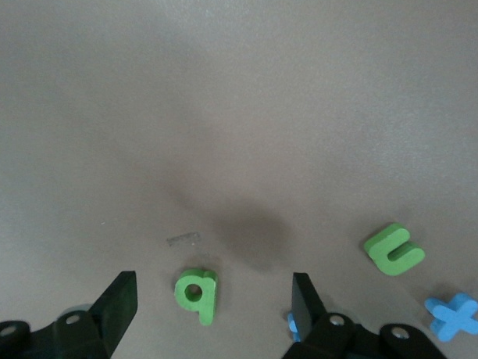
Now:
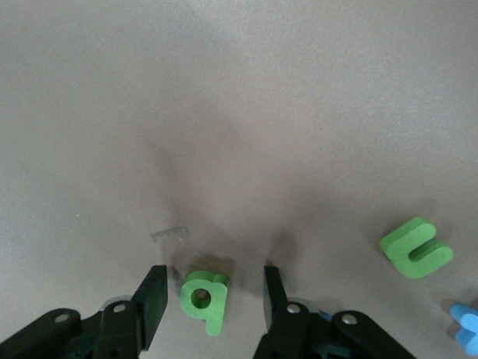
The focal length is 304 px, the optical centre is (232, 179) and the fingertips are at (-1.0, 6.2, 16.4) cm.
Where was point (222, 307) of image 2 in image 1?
[212, 300]
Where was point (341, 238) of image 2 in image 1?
[331, 241]
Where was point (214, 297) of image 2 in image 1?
[205, 291]
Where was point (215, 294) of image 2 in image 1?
[206, 288]
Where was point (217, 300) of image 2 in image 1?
[207, 294]
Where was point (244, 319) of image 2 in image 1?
[234, 309]
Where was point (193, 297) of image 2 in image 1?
[186, 292]
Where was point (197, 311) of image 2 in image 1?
[191, 304]
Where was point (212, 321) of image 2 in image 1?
[205, 313]
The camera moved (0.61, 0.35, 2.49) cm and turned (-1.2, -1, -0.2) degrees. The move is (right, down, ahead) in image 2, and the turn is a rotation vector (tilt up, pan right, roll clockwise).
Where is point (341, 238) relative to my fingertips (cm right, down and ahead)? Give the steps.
Match in image 1: (331, 241)
Lens distortion: small
Corrected for the turn = (331, 241) rotated by (1.2, 1, 0.2) degrees = (336, 235)
Shift in x = 336 - 341 = -5 px, too small to triangulate
Estimated depth ≈ 14.7 cm
Right of the camera = (x - centre x) * depth / focal length = (341 - 232) * 14.7 / 304 = 5.3 cm
Down from the camera = (y - centre y) * depth / focal length = (238 - 179) * 14.7 / 304 = 2.9 cm
From the fingertips = (right, down, depth) - fingertips = (5.3, 2.9, 14.7) - (-1.0, 6.2, 16.4) = (6.3, -3.3, -1.7) cm
Between the fingers? no
